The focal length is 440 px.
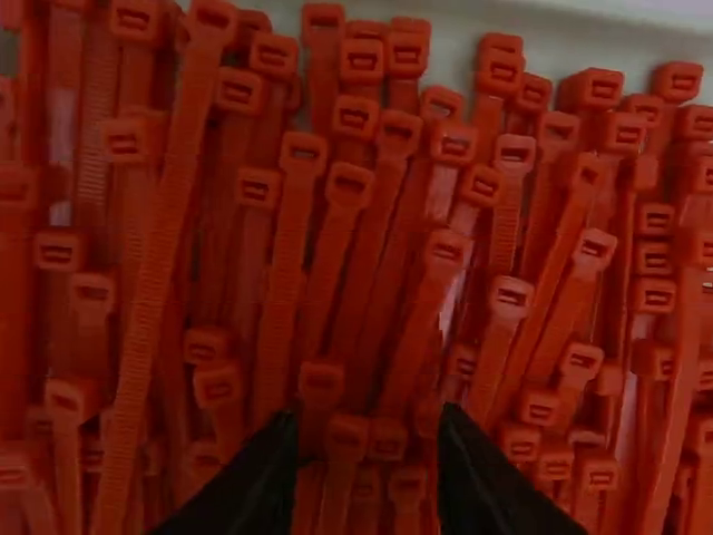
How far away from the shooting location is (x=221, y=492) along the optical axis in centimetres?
6.0

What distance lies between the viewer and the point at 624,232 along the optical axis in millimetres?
102

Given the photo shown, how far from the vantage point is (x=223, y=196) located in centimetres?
9.2

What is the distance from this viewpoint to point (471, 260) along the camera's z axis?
101 millimetres

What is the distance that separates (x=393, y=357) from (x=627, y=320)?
58mm

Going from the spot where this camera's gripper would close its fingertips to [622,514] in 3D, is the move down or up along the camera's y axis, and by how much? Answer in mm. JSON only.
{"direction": "down", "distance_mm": 26}

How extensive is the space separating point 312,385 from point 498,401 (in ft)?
0.145

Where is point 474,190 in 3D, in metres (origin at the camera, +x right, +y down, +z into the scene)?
(0.024, -0.018, 0.096)

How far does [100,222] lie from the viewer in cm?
9.0

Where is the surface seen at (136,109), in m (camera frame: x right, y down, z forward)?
(-0.046, -0.032, 0.085)

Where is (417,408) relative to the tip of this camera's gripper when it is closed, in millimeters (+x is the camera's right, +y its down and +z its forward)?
(11, -3, 4)

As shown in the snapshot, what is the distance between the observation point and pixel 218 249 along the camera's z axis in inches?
3.67

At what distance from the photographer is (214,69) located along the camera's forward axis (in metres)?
0.086

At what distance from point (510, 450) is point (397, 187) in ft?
0.219

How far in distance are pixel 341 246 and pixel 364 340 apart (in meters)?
0.022

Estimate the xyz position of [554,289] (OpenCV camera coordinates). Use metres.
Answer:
(0.044, 0.004, 0.101)

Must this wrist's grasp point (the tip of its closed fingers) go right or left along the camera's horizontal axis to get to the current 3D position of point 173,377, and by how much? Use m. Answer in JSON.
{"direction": "left", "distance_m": 0.042}

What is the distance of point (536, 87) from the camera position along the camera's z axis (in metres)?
0.099

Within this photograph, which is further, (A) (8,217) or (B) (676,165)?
(B) (676,165)

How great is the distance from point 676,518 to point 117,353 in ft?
0.456

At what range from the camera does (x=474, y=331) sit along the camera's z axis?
10.1 cm

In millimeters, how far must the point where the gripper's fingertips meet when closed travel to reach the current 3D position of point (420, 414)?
13
